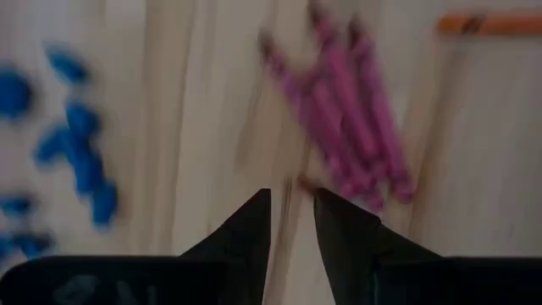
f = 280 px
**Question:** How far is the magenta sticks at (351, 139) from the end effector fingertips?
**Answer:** 1.6 in.

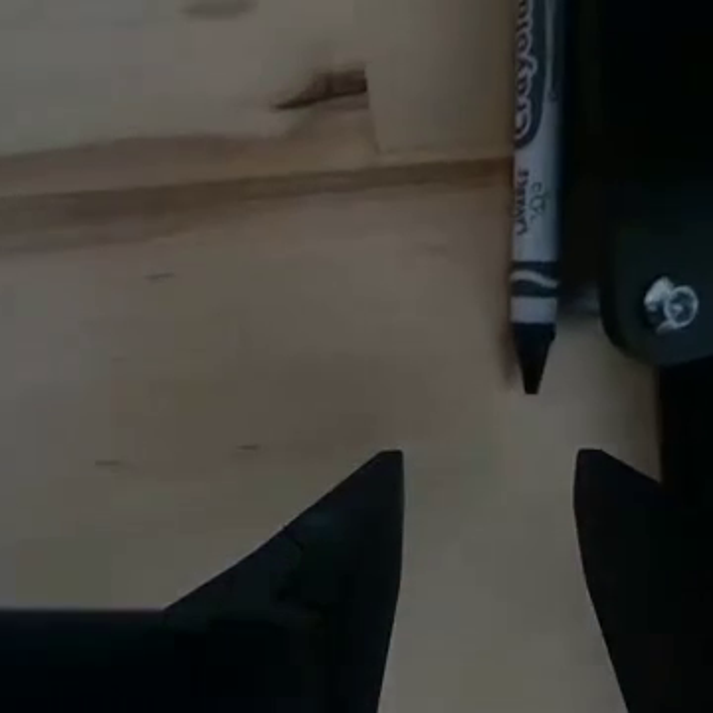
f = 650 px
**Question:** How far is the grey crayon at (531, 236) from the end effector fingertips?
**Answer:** 1.6 in.

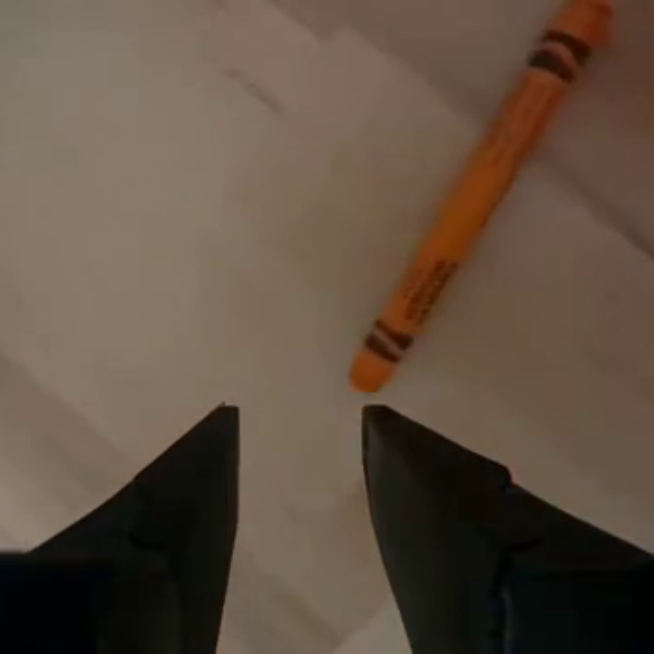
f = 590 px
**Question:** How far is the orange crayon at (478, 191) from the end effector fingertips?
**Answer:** 2.3 in.

